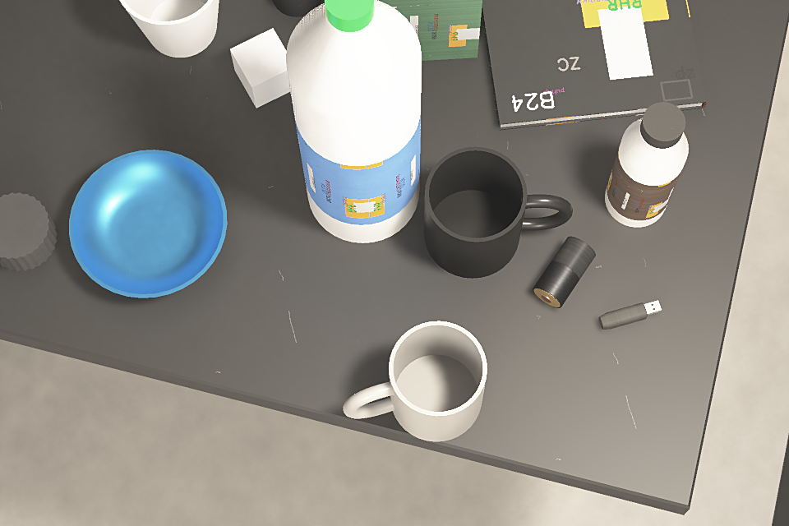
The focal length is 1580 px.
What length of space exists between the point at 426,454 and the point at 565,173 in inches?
28.91

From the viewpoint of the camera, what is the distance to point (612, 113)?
125.5 centimetres

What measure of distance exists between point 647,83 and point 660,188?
13.5 centimetres

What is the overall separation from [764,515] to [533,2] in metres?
0.85

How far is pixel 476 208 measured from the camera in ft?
4.04

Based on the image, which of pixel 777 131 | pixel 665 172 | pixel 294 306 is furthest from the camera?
pixel 777 131

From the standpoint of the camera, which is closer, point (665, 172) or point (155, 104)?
point (665, 172)

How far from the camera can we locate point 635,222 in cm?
121.8

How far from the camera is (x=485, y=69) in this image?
127.4cm

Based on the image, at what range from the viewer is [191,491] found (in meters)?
1.89

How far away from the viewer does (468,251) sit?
1.16 metres

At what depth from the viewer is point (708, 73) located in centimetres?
127.1

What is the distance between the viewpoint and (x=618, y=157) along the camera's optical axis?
1156 mm

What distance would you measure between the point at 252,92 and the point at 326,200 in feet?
0.43

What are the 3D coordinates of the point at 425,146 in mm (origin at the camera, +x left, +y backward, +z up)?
(-24, -1252, 92)

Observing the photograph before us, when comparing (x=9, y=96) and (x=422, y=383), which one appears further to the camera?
(x=9, y=96)

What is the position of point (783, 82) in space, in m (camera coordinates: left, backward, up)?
(-0.510, -2.064, 0.236)
